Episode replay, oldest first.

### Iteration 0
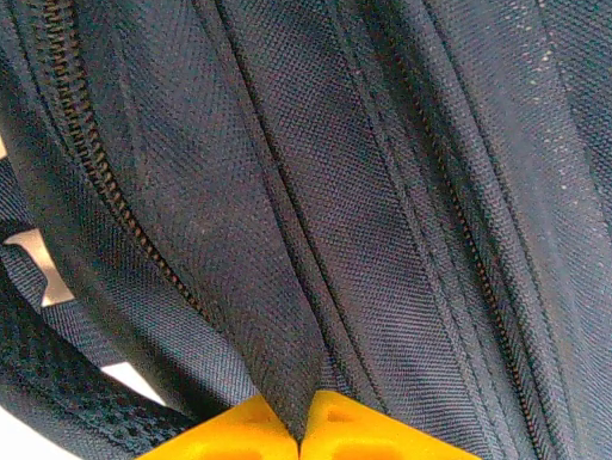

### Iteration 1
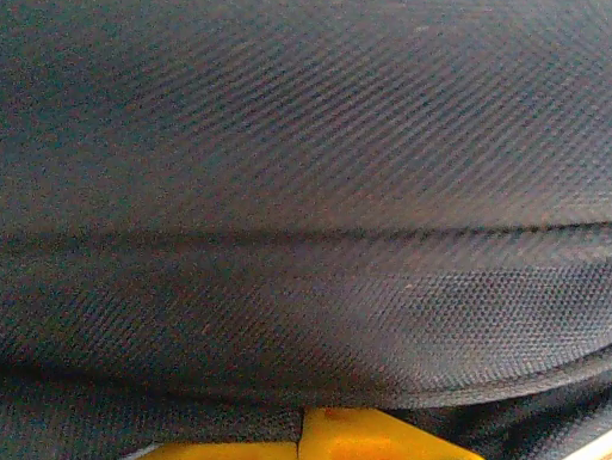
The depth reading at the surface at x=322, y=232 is 6.4 cm.
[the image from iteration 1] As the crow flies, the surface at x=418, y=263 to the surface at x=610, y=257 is 3.0 cm.
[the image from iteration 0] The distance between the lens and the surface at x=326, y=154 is 8.9 cm.
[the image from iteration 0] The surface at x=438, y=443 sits 6.9 cm from the camera.
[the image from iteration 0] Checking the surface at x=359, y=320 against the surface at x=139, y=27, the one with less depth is the surface at x=139, y=27.
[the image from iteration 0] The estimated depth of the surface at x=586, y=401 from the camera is 10.6 cm.
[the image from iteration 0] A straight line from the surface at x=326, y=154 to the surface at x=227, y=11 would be 3.0 cm long.
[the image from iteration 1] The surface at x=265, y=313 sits 6.7 cm from the camera.
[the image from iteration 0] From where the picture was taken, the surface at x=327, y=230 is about 9.2 cm away.
